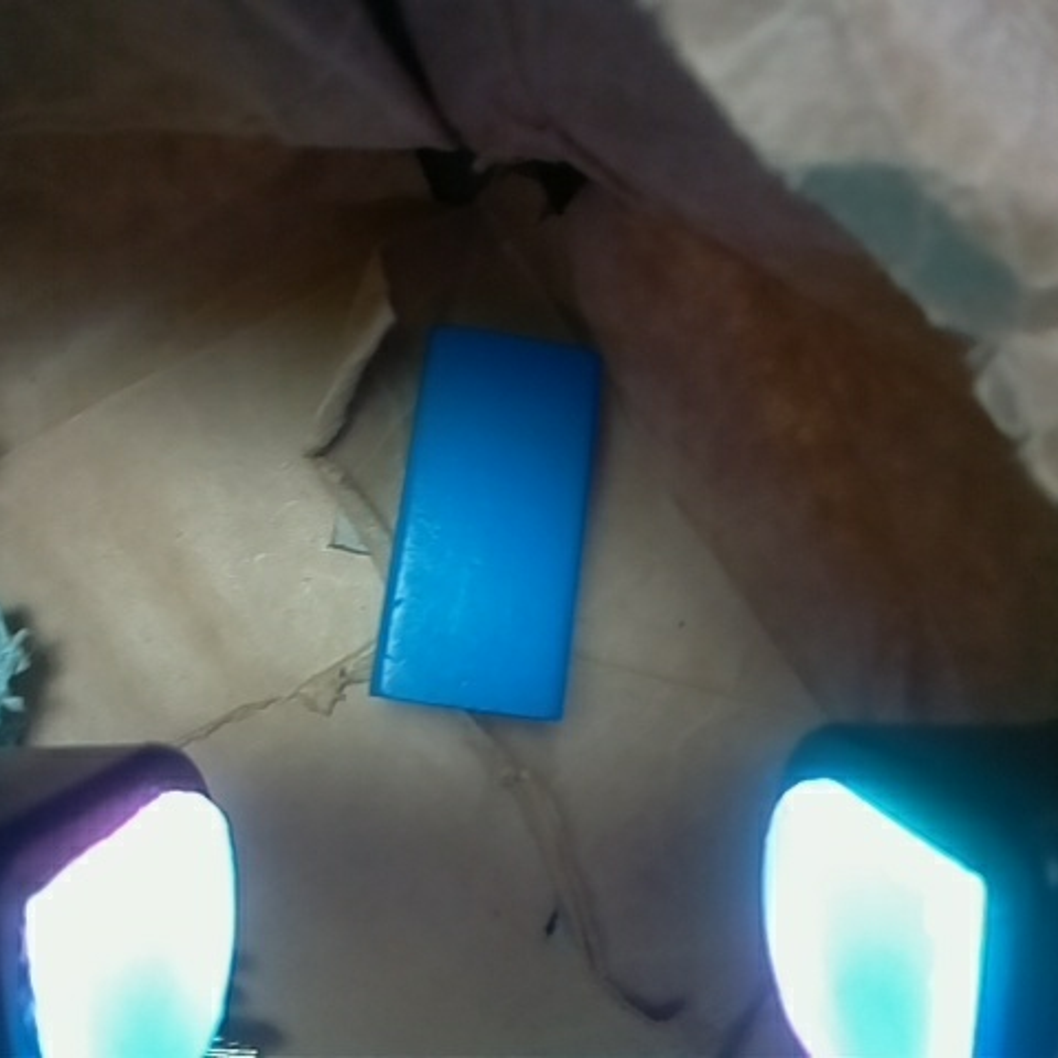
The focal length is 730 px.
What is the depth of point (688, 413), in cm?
13.1
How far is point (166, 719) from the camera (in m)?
0.123
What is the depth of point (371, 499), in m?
0.132
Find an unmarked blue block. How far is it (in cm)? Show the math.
Location: (490, 523)
Edge pixels: (466, 709), (519, 338)
Size in the image = √((519 − 466)² + (709 − 338)²) = 375 px
True size ≈ 6.2 cm
Depth = focal length × true size ÷ size in the image = 730 × 6.2 ÷ 375 = 12.1 cm
